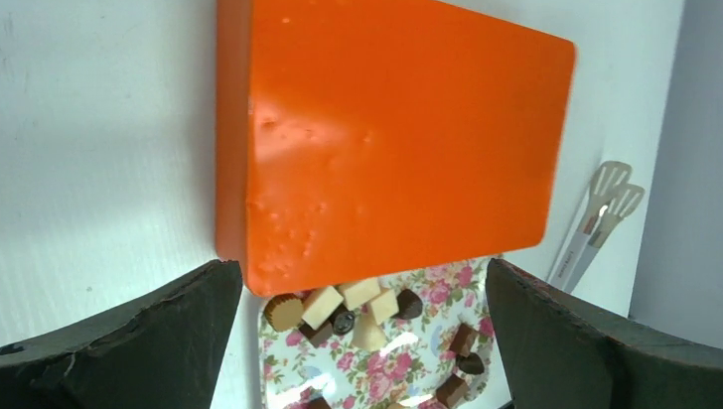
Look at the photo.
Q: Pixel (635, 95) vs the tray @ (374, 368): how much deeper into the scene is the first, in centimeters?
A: 18.8
